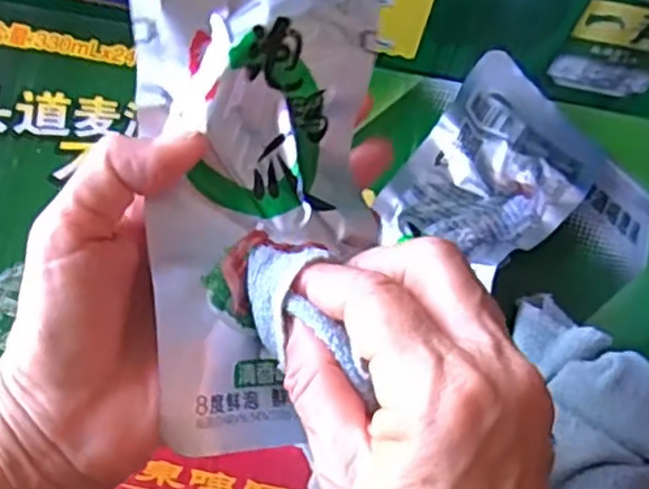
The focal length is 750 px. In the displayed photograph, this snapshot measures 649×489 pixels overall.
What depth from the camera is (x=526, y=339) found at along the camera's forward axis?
35.7 cm

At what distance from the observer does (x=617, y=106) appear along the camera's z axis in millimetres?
422

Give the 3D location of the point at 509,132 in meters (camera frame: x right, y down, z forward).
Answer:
(0.091, -0.053, 0.397)

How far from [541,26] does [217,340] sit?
23.6cm

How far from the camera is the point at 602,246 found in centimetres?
39.4

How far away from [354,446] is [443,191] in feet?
0.66

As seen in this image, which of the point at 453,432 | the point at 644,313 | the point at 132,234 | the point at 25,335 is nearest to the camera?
the point at 453,432

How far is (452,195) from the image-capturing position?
385 millimetres

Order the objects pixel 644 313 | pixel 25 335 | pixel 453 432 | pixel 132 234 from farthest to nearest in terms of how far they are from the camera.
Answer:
pixel 644 313
pixel 132 234
pixel 25 335
pixel 453 432

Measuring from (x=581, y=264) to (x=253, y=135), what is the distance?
20.6 centimetres

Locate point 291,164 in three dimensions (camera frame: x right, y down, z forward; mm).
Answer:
(-12, -26, 258)

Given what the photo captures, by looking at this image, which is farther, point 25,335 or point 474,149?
point 474,149

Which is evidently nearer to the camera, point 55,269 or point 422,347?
point 422,347

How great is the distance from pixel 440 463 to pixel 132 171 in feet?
0.41

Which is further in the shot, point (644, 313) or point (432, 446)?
point (644, 313)

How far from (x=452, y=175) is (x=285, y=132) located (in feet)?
0.49

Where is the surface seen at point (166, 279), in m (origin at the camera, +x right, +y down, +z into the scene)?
(-0.051, 0.012, 0.237)

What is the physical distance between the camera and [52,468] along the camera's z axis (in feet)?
0.70

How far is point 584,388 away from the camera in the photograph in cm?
32.2

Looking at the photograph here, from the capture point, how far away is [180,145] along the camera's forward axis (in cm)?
23.6

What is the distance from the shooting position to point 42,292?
8.61 inches

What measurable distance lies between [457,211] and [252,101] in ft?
0.51

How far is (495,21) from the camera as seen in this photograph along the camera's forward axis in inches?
15.25
